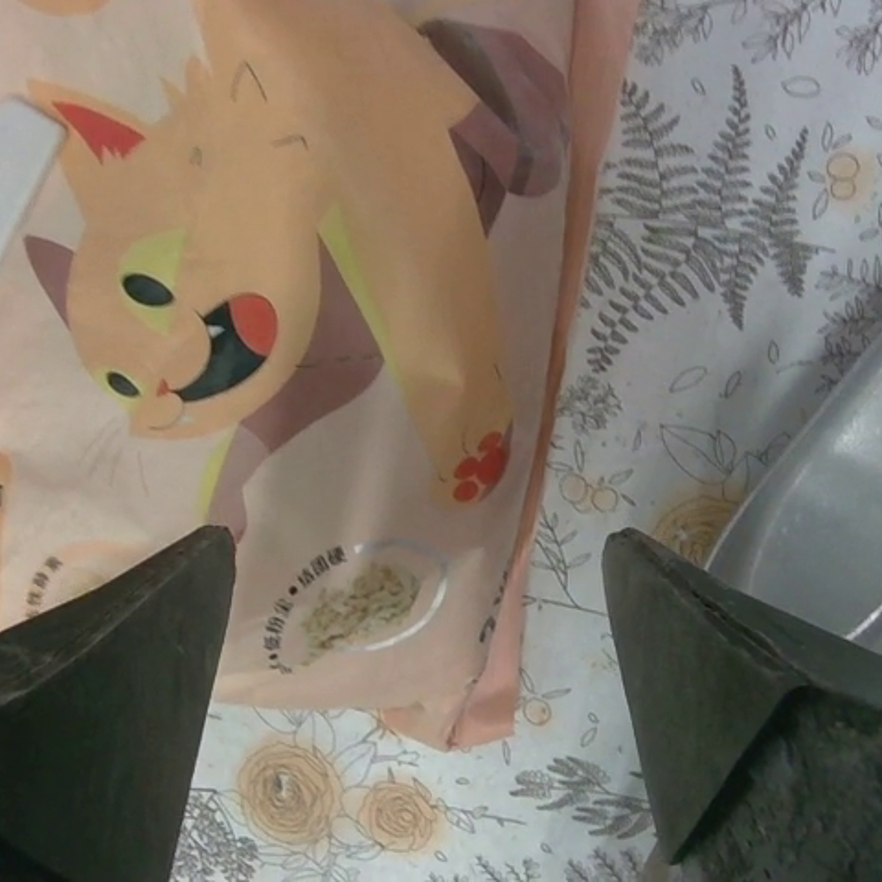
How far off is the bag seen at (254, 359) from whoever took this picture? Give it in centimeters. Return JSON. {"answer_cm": 19.9}
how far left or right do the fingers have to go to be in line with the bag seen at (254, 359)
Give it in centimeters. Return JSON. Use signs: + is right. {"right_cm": -4.1}
